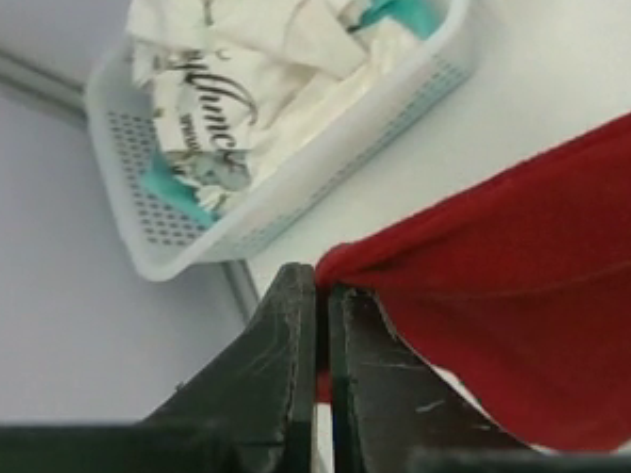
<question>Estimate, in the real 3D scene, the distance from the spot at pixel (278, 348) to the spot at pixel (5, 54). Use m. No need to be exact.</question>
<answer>It's about 0.72m.</answer>
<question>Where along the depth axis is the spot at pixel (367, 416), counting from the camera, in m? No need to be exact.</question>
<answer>I'd estimate 0.08m.</answer>
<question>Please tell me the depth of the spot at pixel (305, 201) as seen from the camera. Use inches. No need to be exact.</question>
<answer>Looks like 28in.</answer>
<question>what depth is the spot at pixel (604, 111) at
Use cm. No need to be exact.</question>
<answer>About 59cm from the camera.</answer>
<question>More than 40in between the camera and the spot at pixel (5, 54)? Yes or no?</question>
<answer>no</answer>
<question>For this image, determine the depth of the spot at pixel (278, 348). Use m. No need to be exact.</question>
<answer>Depth: 0.10m.</answer>
